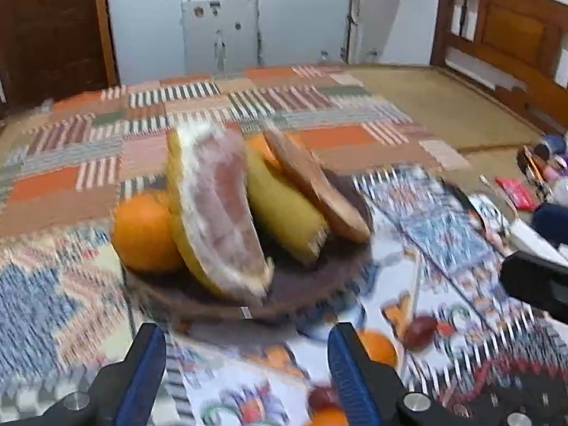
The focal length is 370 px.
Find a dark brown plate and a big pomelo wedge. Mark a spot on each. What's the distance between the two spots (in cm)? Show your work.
Dark brown plate: pixel (295, 285), depth ≈ 23.8 cm
Big pomelo wedge: pixel (213, 229), depth ≈ 21.2 cm
Gap in the image plane ≈ 6.3 cm
Depth gap = 23.8 − 21.2 = 2.6 cm
Total distance = √(gap in the image plane² + depth gap²) = √(6.3² + 2.6²) = 6.8 cm
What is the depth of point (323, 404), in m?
0.173
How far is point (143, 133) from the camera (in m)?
0.878
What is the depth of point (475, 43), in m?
1.168
